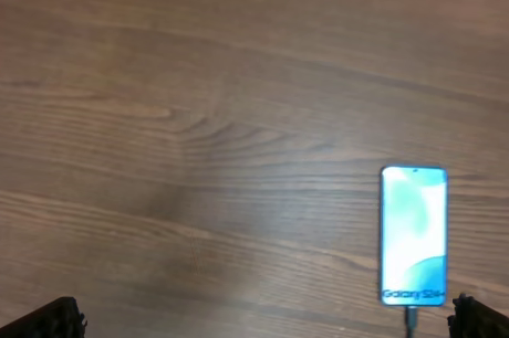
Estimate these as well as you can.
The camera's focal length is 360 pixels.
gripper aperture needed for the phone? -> 77 mm
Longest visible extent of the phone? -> 157 mm
